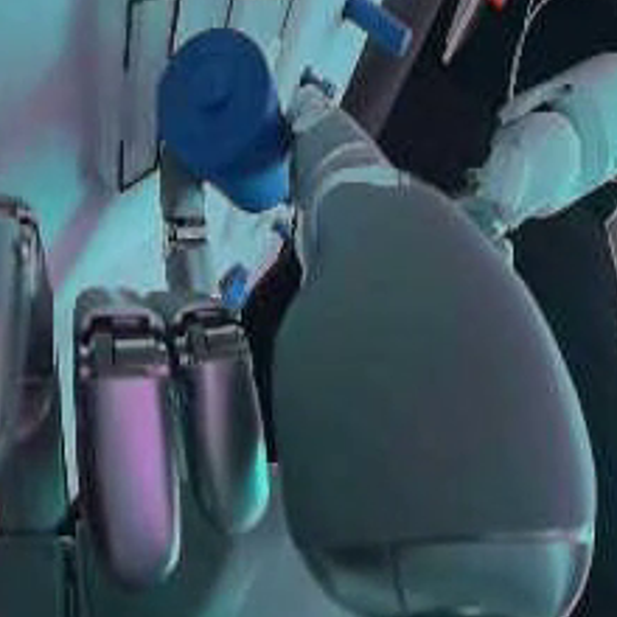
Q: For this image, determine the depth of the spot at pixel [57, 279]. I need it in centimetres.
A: 12.3 centimetres.
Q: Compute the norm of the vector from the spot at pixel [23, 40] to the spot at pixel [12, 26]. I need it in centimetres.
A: 0.5 centimetres.
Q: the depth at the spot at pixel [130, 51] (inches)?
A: 3.2 inches.
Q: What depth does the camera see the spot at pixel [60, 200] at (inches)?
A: 4.1 inches.
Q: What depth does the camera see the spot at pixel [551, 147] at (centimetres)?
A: 34.7 centimetres.
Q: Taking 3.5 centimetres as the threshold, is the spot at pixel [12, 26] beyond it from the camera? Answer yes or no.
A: Yes.
